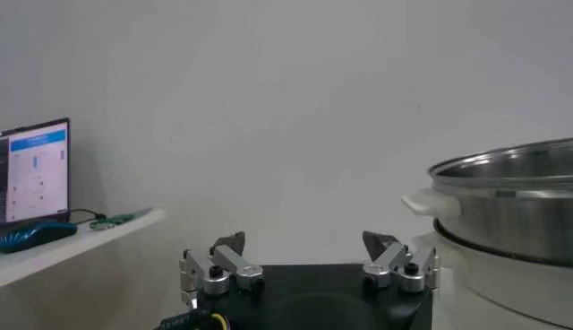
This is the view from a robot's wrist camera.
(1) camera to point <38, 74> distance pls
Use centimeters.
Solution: 75.2 cm
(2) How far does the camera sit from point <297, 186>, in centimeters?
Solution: 67.7 cm
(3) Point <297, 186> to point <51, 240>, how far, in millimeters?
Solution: 455 mm
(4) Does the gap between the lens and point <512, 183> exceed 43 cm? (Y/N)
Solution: N
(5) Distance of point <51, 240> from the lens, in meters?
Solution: 0.452 m
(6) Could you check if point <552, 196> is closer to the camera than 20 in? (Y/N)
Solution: Y
